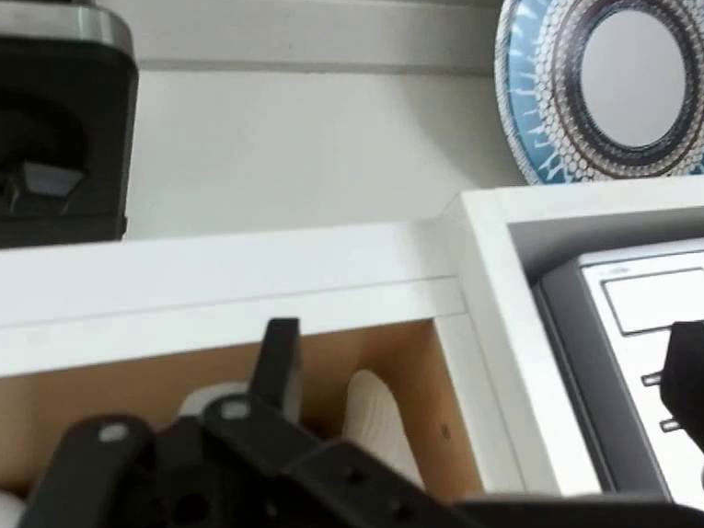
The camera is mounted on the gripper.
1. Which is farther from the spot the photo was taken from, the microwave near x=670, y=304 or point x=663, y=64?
point x=663, y=64
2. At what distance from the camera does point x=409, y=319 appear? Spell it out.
three hundred four millimetres
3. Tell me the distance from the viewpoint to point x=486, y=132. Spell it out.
eight hundred sixty-five millimetres
